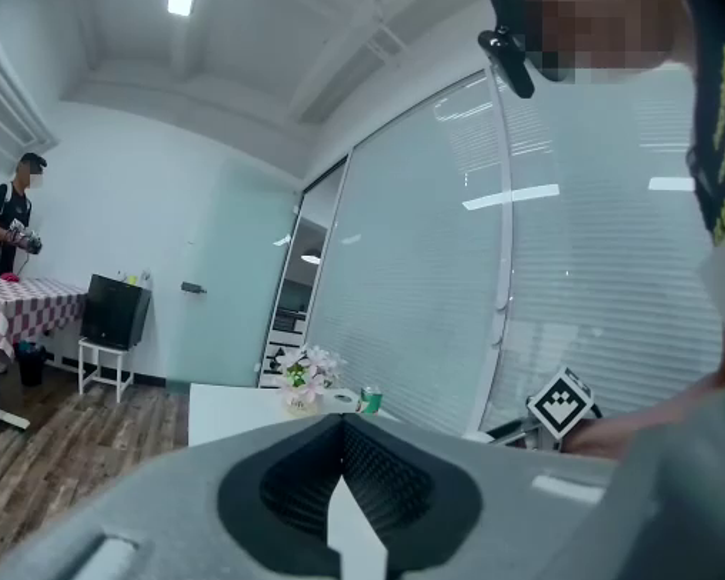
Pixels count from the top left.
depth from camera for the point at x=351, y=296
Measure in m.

1.12 meters

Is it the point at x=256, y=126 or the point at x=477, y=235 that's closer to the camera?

the point at x=477, y=235

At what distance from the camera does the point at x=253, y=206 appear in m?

2.06 meters

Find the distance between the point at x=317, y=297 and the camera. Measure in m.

1.38 meters

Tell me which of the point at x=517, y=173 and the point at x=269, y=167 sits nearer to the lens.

the point at x=517, y=173

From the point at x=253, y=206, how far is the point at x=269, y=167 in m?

0.53 meters

